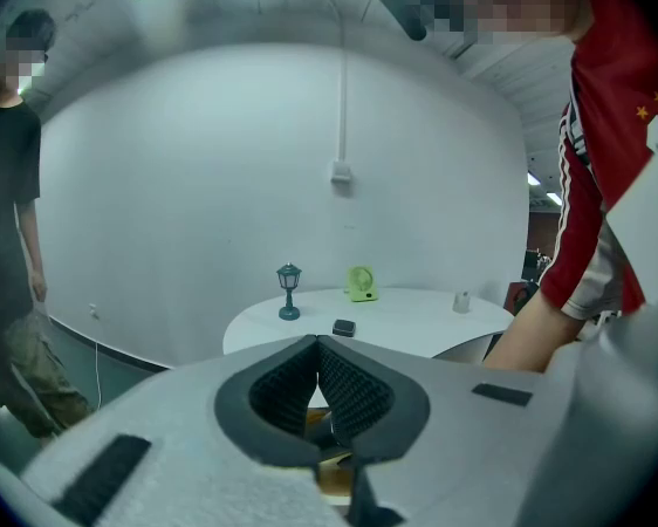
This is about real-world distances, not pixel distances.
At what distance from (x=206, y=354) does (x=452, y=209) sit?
1.760 m

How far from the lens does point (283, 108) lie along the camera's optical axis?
0.678m

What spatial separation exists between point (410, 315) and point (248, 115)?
118.7cm

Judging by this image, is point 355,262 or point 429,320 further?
point 355,262

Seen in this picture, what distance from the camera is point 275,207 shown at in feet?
2.572

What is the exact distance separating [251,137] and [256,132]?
0.123ft

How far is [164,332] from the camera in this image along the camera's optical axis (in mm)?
792

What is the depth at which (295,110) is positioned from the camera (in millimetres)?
692

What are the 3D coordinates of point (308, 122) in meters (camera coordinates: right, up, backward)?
(-0.093, 0.701, -0.718)

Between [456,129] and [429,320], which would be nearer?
[429,320]

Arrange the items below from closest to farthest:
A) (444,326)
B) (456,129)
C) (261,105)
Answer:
(444,326) < (261,105) < (456,129)

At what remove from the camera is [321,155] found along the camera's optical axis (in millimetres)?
767

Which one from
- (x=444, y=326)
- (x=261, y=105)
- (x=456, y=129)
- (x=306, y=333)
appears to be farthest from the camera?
(x=456, y=129)

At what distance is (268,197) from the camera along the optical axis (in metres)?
0.766

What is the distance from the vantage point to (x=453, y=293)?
3.036ft

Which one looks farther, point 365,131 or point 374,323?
point 365,131

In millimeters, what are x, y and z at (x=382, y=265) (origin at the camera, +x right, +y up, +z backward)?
(290, -11, -948)

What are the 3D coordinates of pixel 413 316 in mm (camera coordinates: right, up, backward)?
(334, -212, -657)

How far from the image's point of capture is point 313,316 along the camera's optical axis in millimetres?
620

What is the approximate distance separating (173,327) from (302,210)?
1014 millimetres

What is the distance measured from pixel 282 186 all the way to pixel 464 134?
1.292 metres

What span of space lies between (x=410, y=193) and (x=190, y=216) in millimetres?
1164

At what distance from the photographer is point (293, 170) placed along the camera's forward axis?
76.0 centimetres
